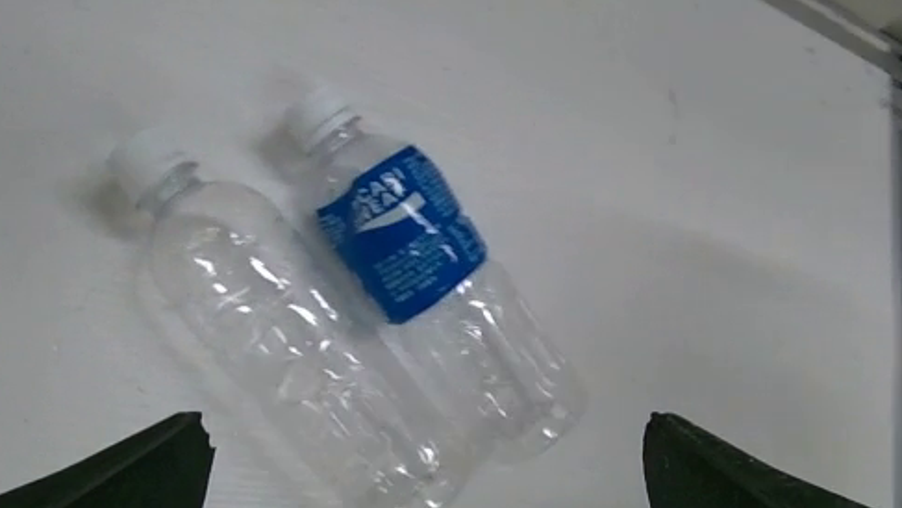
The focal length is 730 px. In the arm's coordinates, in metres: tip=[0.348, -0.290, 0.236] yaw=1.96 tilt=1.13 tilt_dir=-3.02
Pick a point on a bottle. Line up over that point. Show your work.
Bottle: at (234, 271)
Going straight down, the gripper lands at: (211, 452)
Error right in the picture ≈ 0.006 m
Error up in the picture ≈ 0.087 m
Picture right, in the arm's axes = (cos(yaw), sin(yaw)) = (cos(1.96), sin(1.96)) = (-0.379, 0.925)
Picture up, in the arm's axes = (-sin(yaw), cos(yaw)) = (-0.925, -0.379)
Move = error right * picture right + error up * picture up = 0.006 * (-0.379, 0.925) + 0.087 * (-0.925, -0.379) = (-0.083, -0.027) m
Target = tip + move = (0.348, -0.290) + (-0.083, -0.027) = (0.265, -0.317) m
Length of the move = sqrt((-0.083)^2 + (-0.027)^2) = 0.087 m
Lined up already (within 0.02 m)? 0.087 >= 0.02, so no
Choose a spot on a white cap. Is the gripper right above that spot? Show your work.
White cap: at (321, 114)
Going straight down, the gripper lands at: (211, 452)
Error right in the picture ≈ 0.032 m
Error up in the picture ≈ 0.155 m
Picture right, in the arm's axes = (cos(yaw), sin(yaw)) = (cos(1.96), sin(1.96)) = (-0.379, 0.925)
Picture up, in the arm's axes = (-sin(yaw), cos(yaw)) = (-0.925, -0.379)
Move = error right * picture right + error up * picture up = 0.032 * (-0.379, 0.925) + 0.155 * (-0.925, -0.379) = (-0.156, -0.029) m
Target = tip + move = (0.348, -0.290) + (-0.156, -0.029) = (0.192, -0.319) m
Length of the move = sqrt((-0.156)^2 + (-0.029)^2) = 0.159 m
Lined up (within 0.02 m)? 0.159 >= 0.02, so no
